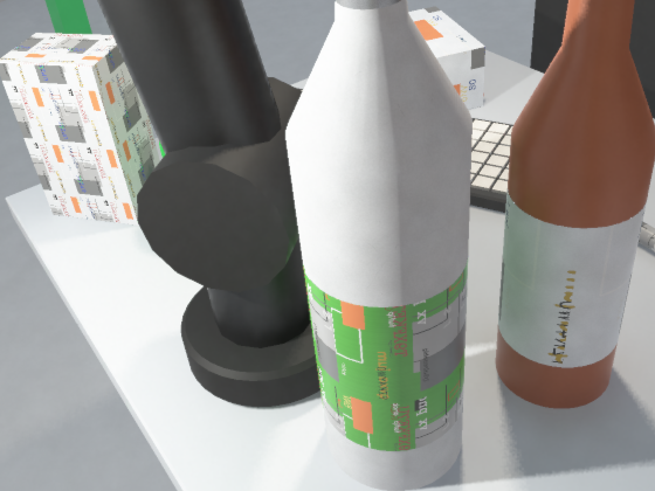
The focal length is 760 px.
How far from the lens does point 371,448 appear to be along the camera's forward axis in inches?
17.75

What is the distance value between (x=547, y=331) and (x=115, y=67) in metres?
0.42

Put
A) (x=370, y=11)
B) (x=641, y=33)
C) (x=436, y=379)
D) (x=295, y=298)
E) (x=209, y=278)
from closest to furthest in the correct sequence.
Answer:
(x=370, y=11)
(x=436, y=379)
(x=209, y=278)
(x=295, y=298)
(x=641, y=33)

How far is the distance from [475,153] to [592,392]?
29.2cm

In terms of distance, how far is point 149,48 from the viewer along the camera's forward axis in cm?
39.9

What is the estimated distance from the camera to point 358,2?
31.2 cm

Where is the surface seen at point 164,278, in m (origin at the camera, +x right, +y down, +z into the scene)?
(-0.141, 0.029, 0.653)

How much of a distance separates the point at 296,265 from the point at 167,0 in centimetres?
19.4

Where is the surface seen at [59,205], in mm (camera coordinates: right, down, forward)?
(-264, -40, 734)

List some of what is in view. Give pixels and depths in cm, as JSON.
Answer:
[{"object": "box", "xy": [81, 124], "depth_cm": 65.9}, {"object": "bottle", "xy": [384, 233], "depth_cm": 34.9}]

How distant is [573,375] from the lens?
1.617ft

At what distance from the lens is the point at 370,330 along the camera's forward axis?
1.275ft

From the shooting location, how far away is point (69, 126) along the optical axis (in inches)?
26.17

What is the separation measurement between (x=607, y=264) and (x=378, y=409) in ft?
0.50

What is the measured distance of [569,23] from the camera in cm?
38.4

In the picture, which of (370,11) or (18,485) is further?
(18,485)

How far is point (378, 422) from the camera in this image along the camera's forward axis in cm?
43.4
